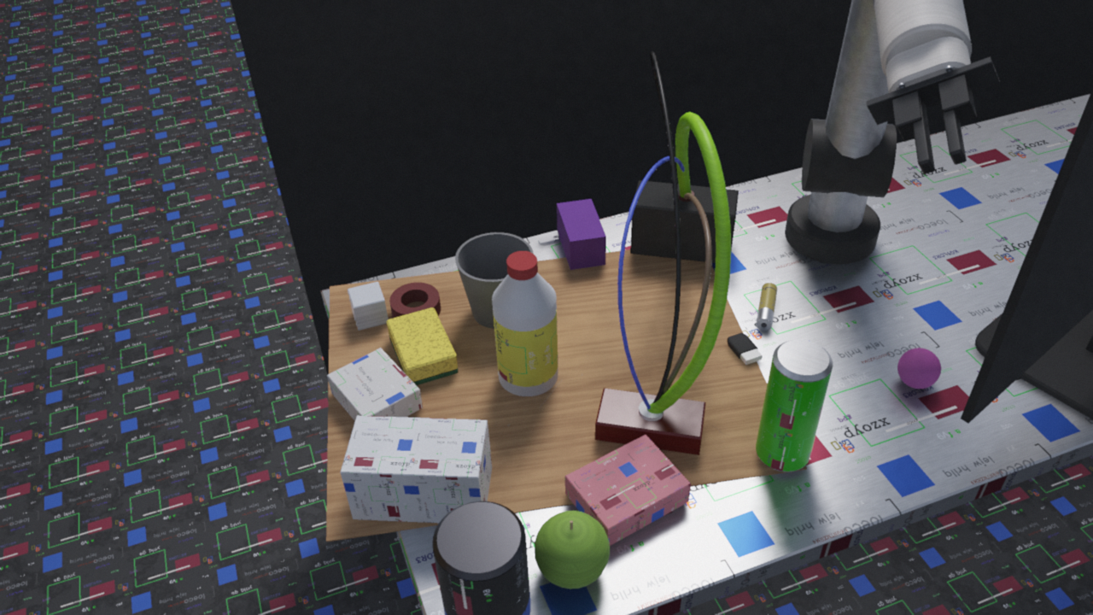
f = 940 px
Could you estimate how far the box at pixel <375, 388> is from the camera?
roughly 97.1 cm
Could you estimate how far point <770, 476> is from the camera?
roughly 91.2 cm
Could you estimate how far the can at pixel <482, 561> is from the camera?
roughly 72.1 cm
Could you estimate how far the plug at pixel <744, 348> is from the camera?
roughly 102.8 cm
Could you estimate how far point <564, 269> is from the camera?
roughly 115.3 cm
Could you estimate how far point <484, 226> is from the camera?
roughly 152.4 cm
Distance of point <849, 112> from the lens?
roughly 102.7 cm
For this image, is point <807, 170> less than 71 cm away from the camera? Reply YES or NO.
NO
